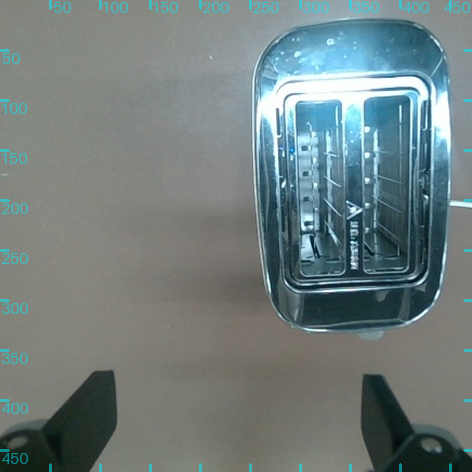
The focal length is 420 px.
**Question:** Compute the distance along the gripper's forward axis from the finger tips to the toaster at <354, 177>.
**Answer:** Looking down the gripper's axis, the fingertips are behind the toaster at <354, 177> by 18.3 cm.

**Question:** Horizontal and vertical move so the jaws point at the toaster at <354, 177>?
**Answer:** To line the gripper up with the toaster at <354, 177>, it should move 8.0 cm right and 8.3 cm up.

